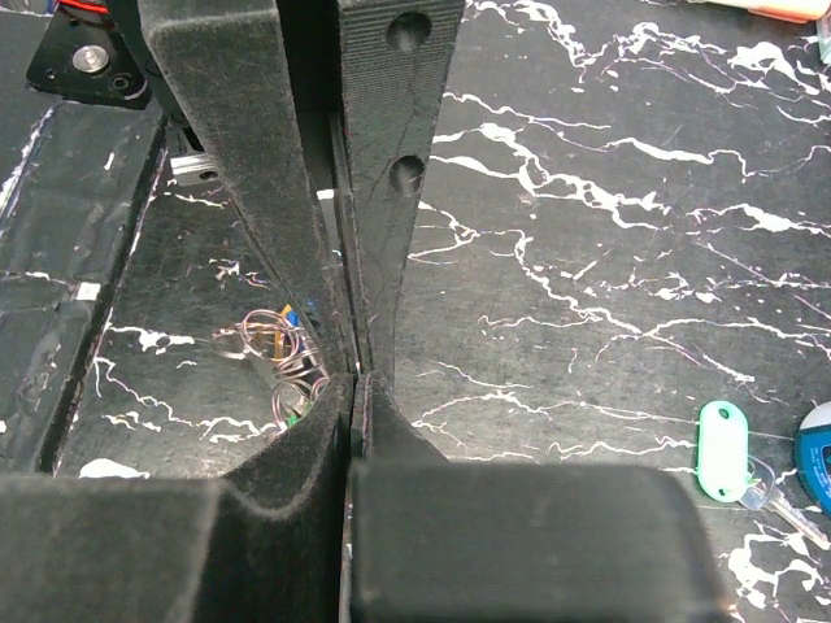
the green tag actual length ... 48 millimeters
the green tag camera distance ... 272 millimeters
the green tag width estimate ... 24 millimeters
